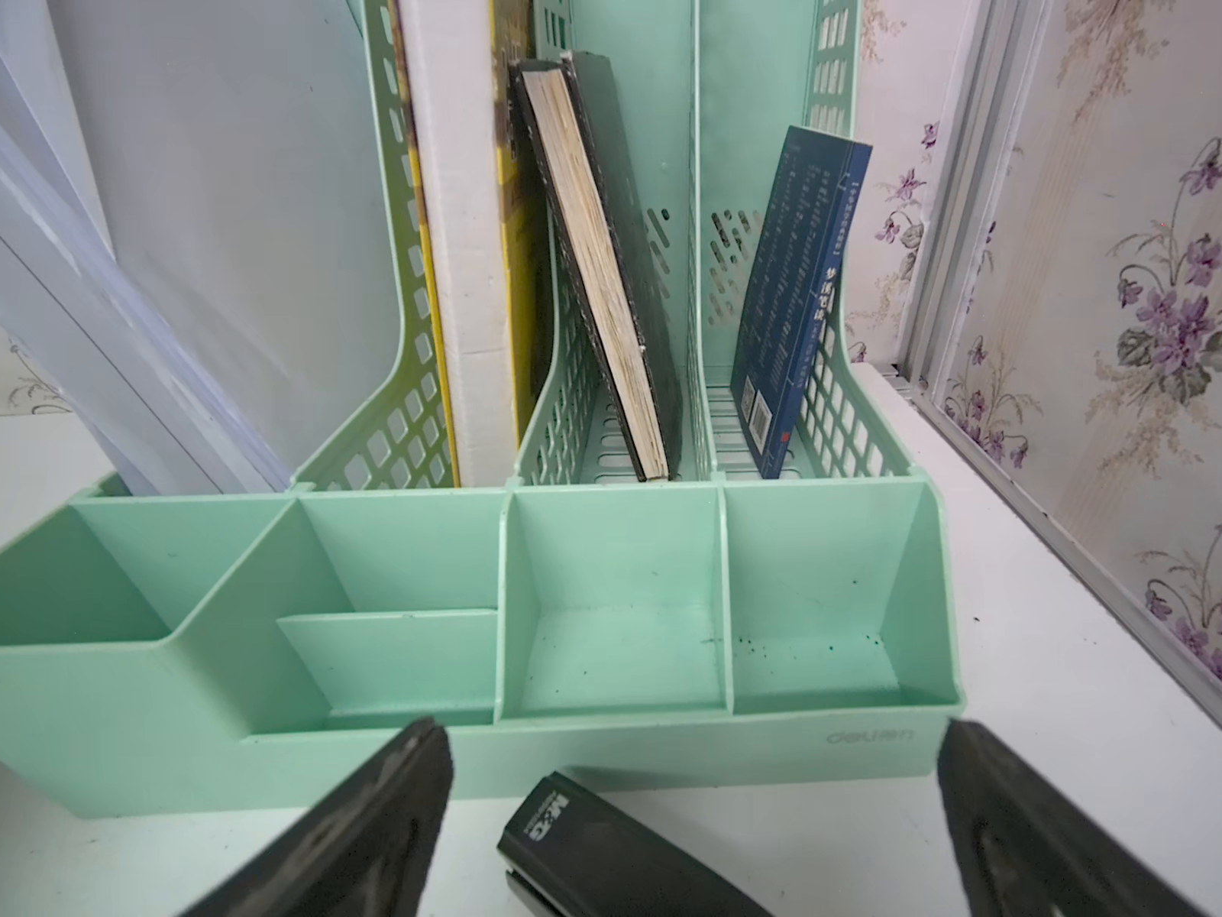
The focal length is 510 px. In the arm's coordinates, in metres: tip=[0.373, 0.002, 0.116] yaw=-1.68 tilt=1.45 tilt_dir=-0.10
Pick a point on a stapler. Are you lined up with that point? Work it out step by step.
Stapler: at (604, 850)
Spot straight below the gripper: (682, 910)
Gap right in the image ≈ -0.023 m
Gap up in the image ≈ 0.014 m
Image right, in the arm's axes = (cos(yaw), sin(yaw)) = (cos(-1.68), sin(-1.68)) = (-0.109, -0.994)
Image up, in the arm's axes = (-sin(yaw), cos(yaw)) = (0.994, -0.109)
Move = gap right × image right + gap up × image up = -0.023 × (-0.109, -0.994) + 0.014 × (0.994, -0.109) = (0.016, 0.021) m
New position = tip + move = (0.373, 0.002) + (0.016, 0.021) = (0.389, 0.023) m
Length of the move = √(0.016² + 0.021²) = 0.026 m
Lined up (within 0.02 m)? 0.026 ≥ 0.02, so no
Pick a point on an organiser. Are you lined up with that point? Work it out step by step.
Organiser: at (185, 715)
Spot straight below the gripper: (682, 910)
Gap right in the image ≈ -0.154 m
Gap up in the image ≈ 0.038 m
Image right, in the arm's axes = (cos(yaw), sin(yaw)) = (cos(-1.68), sin(-1.68)) = (-0.109, -0.994)
Image up, in the arm's axes = (-sin(yaw), cos(yaw)) = (0.994, -0.109)
Move = gap right × image right + gap up × image up = -0.154 × (-0.109, -0.994) + 0.038 × (0.994, -0.109) = (0.055, 0.149) m
New position = tip + move = (0.373, 0.002) + (0.055, 0.149) = (0.428, 0.151) m
Length of the move = √(0.055² + 0.149²) = 0.159 m
Lined up (within 0.02 m)? 0.159 ≥ 0.02, so no
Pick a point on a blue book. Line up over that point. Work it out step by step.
Blue book: at (798, 302)
Spot straight below the gripper: (682, 910)
Gap right in the image ≈ 0.069 m
Gap up in the image ≈ 0.255 m
Image right, in the arm's axes = (cos(yaw), sin(yaw)) = (cos(-1.68), sin(-1.68)) = (-0.109, -0.994)
Image up, in the arm's axes = (-sin(yaw), cos(yaw)) = (0.994, -0.109)
Move = gap right × image right + gap up × image up = 0.069 × (-0.109, -0.994) + 0.255 × (0.994, -0.109) = (0.246, -0.096) m
New position = tip + move = (0.373, 0.002) + (0.246, -0.096) = (0.619, -0.094) m
Length of the move = √(0.246² + (-0.096)²) = 0.264 m
Lined up already (within 0.02 m)? 0.264 ≥ 0.02, so no
